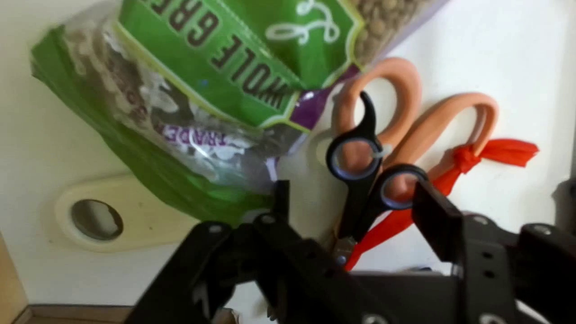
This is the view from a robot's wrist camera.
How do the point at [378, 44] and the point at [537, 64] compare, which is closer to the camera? point at [378, 44]
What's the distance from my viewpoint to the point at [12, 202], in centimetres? 19.6
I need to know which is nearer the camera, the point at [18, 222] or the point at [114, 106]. point at [114, 106]
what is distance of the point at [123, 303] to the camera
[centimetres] 22.6
